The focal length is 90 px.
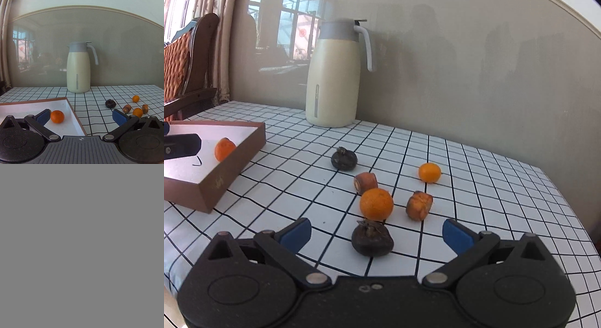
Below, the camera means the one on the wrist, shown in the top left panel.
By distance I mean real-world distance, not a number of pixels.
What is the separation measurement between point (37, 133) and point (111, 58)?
2.031 ft

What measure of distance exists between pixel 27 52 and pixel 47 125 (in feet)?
1.760

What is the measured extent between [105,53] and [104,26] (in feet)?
0.631

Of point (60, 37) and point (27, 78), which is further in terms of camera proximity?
point (27, 78)

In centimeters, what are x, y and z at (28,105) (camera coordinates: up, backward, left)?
(-8.5, -30.3, 20.1)

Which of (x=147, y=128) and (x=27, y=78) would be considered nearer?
(x=147, y=128)

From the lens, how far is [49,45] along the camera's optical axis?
1.837ft

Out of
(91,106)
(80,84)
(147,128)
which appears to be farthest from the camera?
(80,84)

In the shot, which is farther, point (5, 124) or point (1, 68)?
point (1, 68)

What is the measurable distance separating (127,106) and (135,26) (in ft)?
1.987

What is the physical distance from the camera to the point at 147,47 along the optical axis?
1.897 ft

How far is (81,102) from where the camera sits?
402 mm

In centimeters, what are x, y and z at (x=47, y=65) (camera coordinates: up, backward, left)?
(10.8, -59.2, 22.9)

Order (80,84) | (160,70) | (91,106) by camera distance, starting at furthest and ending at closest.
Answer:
(160,70) > (80,84) > (91,106)

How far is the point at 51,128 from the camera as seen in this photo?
24.0 centimetres

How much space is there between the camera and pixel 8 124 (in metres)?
0.067

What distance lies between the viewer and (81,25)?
1.753ft

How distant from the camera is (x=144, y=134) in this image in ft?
0.173

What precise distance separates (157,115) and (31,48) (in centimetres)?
79.3

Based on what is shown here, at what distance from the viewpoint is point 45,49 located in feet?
1.852

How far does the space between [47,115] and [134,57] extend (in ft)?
2.233

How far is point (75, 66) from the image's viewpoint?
46.6 cm

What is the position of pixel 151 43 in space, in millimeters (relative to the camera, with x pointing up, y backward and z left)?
(327, -569, -570)
